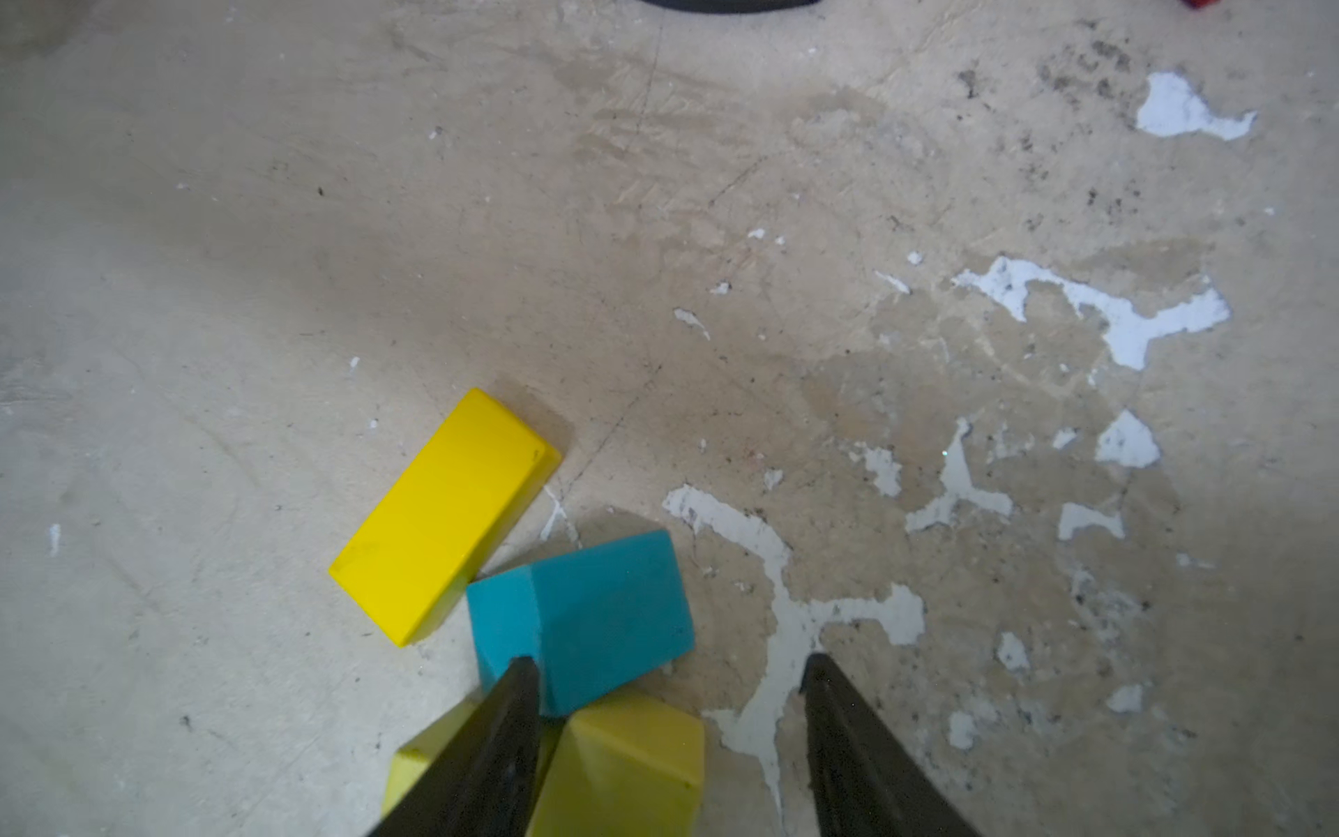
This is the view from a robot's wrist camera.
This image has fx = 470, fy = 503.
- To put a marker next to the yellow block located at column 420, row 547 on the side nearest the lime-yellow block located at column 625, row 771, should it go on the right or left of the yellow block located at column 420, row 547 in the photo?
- Right
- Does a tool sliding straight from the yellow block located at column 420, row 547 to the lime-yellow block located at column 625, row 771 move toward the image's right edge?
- Yes
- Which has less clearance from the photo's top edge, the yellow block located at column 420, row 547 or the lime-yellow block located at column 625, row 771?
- The yellow block
